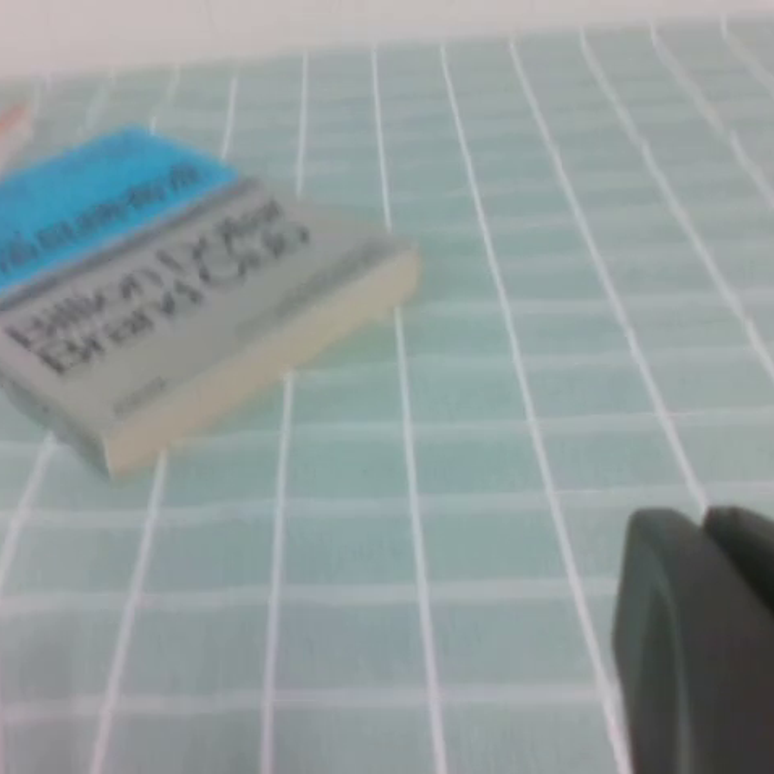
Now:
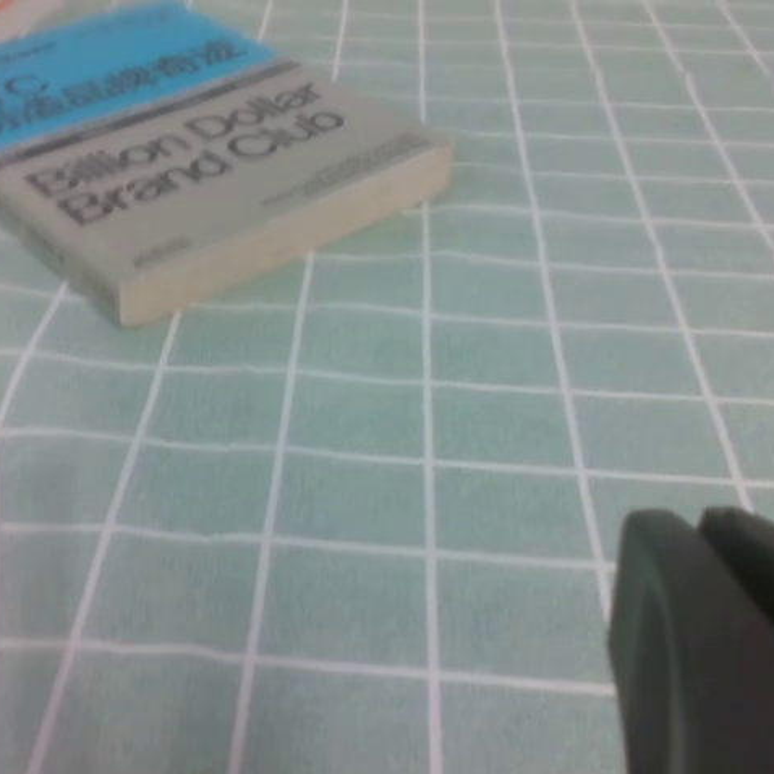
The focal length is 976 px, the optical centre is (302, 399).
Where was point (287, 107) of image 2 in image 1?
[253, 227]
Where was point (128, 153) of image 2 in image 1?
[102, 293]
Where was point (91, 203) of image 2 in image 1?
[70, 349]
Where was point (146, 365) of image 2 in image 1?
[136, 513]
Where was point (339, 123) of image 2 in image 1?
[304, 238]
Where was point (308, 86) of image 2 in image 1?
[271, 203]
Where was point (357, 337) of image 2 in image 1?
[341, 460]
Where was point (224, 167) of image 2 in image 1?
[196, 297]
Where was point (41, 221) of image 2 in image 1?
[22, 376]
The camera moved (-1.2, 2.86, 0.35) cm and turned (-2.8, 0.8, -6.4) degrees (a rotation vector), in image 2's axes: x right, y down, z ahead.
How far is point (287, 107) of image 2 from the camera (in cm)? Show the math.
Match in image 1: (253, 227)
Lens distortion: small
Corrected for the turn = (253, 227) rotated by (2.8, -0.8, 6.4) degrees = (261, 172)
Shift in y = 172 - 107 = 65 px
Pixels from centre = 172 - 399 = -227 px
Depth = (focal length * move down - pixels from centre * move ahead) / shift = (976 * 2.86 - (-227) * 0.35) / 65 = (2791.36 - (-79.45)) / 65 = 2870.81 / 65 = 44.2 cm
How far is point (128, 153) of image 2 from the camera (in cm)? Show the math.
Match in image 1: (102, 293)
Lens distortion: small
Corrected for the turn = (102, 293) rotated by (2.8, -0.8, 6.4) degrees = (102, 221)
Shift in y = 221 - 153 = 68 px
Pixels from centre = 221 - 399 = -178 px
Depth = (focal length * move down - pixels from centre * move ahead) / shift = (976 * 2.86 - (-178) * 0.35) / 68 = (2791.36 - (-62.3)) / 68 = 2853.66 / 68 = 42.0 cm
